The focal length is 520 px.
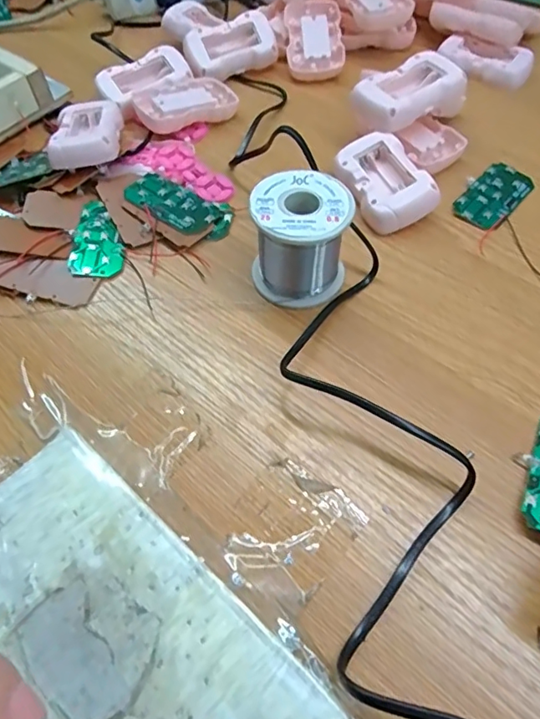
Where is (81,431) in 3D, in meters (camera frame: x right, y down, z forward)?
(-0.107, 0.041, 0.295)

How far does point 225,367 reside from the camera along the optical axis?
1.059 feet

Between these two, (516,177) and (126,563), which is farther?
(516,177)

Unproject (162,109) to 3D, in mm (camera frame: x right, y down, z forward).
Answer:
(-93, -217, 443)

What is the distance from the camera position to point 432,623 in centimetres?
24.7

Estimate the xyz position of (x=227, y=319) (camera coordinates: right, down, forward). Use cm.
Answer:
(-2.8, -2.6, 34.3)

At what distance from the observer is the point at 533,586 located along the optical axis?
0.256 m

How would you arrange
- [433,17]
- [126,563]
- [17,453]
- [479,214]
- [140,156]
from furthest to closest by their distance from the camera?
[433,17] → [140,156] → [479,214] → [17,453] → [126,563]

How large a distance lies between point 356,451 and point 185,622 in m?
0.122

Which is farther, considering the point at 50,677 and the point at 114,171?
the point at 114,171

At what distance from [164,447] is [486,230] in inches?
10.82

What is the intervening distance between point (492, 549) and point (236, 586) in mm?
127

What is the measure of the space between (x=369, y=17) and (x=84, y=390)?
0.435m

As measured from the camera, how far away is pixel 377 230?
14.90 inches

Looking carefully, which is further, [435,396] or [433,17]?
[433,17]

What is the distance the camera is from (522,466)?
0.934 ft

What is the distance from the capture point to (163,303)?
1.145 ft

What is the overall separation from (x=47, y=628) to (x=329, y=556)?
0.443 feet

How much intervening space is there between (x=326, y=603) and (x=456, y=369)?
15.5 cm

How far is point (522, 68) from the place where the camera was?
18.86 inches

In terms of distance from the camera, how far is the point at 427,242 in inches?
14.82

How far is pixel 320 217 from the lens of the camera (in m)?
0.304

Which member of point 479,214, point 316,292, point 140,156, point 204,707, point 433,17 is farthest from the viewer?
point 433,17
